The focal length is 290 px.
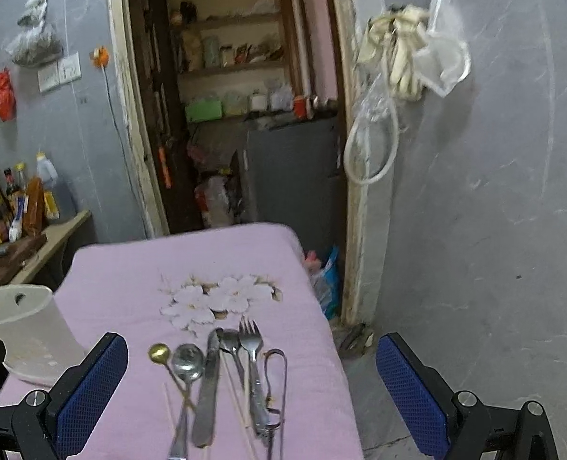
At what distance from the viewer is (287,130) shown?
1227 mm

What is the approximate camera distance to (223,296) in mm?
434

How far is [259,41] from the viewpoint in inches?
72.99

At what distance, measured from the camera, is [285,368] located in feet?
1.00

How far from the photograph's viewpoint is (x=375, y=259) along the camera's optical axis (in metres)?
1.11

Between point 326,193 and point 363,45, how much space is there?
77.1cm

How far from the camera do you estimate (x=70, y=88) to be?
2.180 feet

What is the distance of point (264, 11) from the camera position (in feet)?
5.47

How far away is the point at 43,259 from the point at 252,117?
65.28 inches

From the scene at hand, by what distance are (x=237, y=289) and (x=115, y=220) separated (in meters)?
0.68

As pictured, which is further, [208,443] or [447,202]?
[447,202]

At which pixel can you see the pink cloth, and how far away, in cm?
(134, 283), 47.0 cm

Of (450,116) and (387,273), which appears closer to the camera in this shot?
(450,116)

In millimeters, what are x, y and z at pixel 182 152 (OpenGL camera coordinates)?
(-600, 477, -1652)

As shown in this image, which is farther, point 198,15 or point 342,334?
point 198,15

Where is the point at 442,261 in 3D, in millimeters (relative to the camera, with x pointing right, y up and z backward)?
(441, -79, -717)

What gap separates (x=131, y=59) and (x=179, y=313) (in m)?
0.80

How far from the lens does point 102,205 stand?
85.7 centimetres
